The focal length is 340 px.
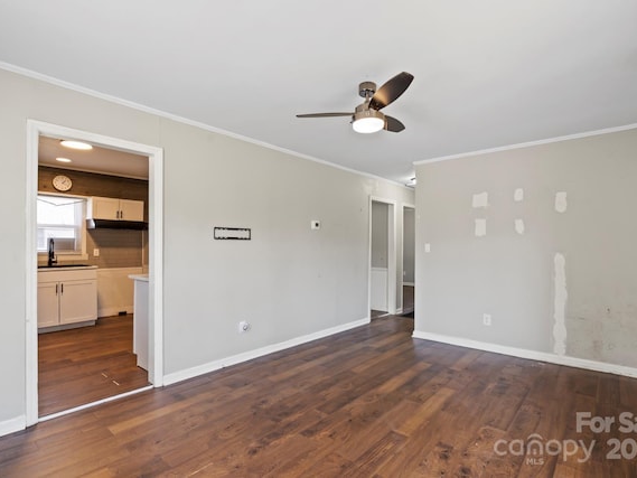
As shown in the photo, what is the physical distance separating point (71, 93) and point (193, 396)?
2.61 m

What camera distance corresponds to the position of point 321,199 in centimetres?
486

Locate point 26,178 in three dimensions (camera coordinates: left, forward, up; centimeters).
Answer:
(205, 253, 43)

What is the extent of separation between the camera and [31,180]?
256cm

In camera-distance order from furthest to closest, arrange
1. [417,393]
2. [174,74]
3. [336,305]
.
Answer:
1. [336,305]
2. [417,393]
3. [174,74]

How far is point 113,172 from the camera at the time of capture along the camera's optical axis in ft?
20.0

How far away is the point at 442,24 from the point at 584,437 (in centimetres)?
283

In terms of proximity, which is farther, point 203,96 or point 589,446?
point 203,96

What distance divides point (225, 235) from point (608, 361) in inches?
164

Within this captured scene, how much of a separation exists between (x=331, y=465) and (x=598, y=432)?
1918 mm

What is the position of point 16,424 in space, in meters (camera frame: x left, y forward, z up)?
(2.07, 2.47, -1.28)

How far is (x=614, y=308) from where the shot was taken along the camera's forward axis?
133 inches

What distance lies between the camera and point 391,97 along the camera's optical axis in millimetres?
2246

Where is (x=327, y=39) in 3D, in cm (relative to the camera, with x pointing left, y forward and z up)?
(-6, 201, 117)

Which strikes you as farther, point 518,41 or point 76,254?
point 76,254

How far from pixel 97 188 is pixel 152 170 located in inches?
143

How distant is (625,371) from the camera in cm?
329

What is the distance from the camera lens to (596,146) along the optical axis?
11.4 feet

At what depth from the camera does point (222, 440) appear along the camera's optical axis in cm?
235

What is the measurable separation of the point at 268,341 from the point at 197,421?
5.19 ft

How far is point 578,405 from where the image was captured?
272 centimetres

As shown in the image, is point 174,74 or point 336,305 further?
point 336,305

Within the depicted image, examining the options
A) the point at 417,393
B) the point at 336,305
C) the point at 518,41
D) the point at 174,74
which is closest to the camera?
the point at 518,41
